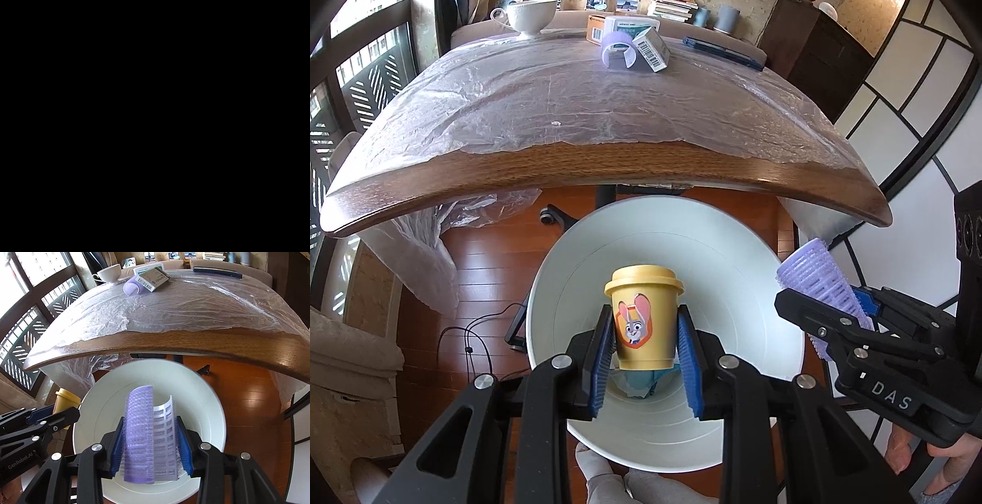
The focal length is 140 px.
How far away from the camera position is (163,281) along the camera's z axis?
0.274 m

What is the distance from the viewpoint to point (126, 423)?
0.099m

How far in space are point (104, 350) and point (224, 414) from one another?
0.201 meters

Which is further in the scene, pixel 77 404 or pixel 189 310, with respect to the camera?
pixel 189 310

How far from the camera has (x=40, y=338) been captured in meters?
0.309

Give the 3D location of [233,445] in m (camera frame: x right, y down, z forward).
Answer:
(0.526, 0.431, 0.727)

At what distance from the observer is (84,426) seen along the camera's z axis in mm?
251

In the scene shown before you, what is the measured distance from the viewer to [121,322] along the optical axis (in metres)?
0.208

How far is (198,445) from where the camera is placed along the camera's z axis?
75mm

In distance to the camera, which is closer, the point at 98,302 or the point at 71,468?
the point at 71,468

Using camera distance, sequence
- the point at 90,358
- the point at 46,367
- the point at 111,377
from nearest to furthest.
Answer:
the point at 111,377, the point at 46,367, the point at 90,358

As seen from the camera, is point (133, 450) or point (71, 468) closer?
point (71, 468)

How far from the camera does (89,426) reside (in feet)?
0.871

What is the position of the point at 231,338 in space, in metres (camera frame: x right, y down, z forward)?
(0.092, -0.049, 0.144)

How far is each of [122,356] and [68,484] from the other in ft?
2.273

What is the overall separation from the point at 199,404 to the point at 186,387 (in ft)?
0.140

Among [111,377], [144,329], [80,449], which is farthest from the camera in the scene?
[111,377]

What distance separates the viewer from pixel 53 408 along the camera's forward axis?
128mm

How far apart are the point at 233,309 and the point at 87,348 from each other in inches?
9.37

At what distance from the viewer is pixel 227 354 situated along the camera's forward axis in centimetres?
13.5

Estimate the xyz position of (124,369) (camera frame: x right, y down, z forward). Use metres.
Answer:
(-0.066, -0.018, 0.297)

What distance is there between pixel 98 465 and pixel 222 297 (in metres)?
0.296
